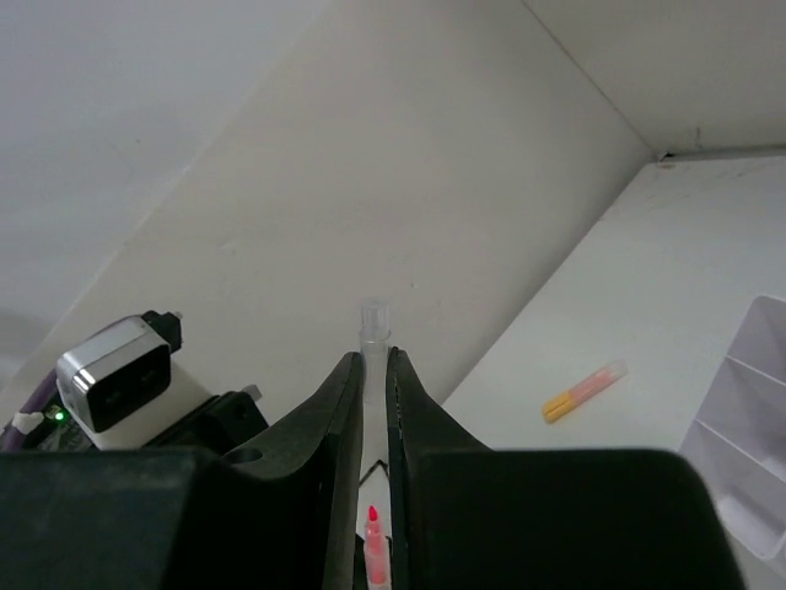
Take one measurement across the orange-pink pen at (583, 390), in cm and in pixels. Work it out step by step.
Physical size ≈ 11.7 cm
Edges: (543, 417), (623, 365)
Size in the image = √((623 - 543)² + (417 - 365)²) = 95 px
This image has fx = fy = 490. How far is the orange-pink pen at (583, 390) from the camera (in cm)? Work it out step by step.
Distance = focal length · physical size / size in the image = 490 · 11.7 / 95 = 60.3 cm
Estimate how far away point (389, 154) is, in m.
0.757
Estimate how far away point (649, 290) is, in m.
0.628
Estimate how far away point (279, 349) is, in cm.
77.9
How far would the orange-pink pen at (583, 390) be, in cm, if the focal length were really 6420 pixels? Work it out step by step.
Distance = focal length · physical size / size in the image = 6420 · 11.7 / 95 = 790.7 cm
